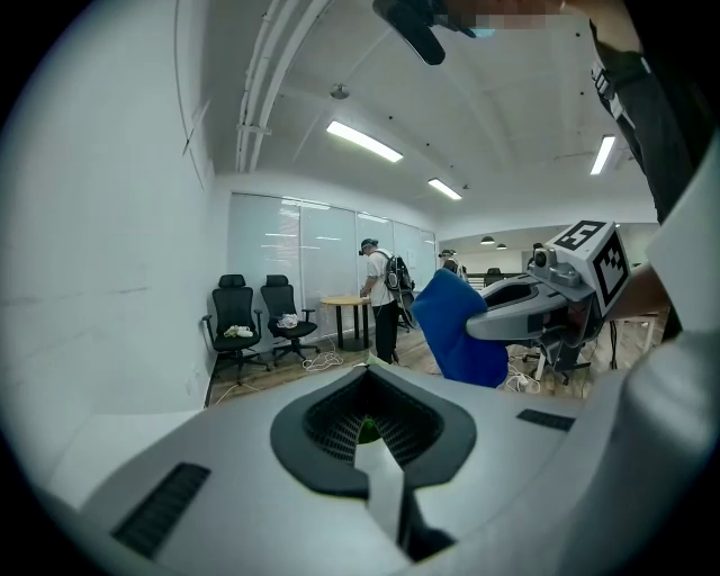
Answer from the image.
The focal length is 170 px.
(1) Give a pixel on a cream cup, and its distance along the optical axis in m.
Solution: No cream cup in view, so I can't say.
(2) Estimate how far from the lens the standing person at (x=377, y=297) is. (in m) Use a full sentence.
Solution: From where the picture was taken, the standing person at (x=377, y=297) is about 1.83 m away.
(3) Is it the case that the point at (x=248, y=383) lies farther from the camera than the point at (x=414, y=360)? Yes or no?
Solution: no
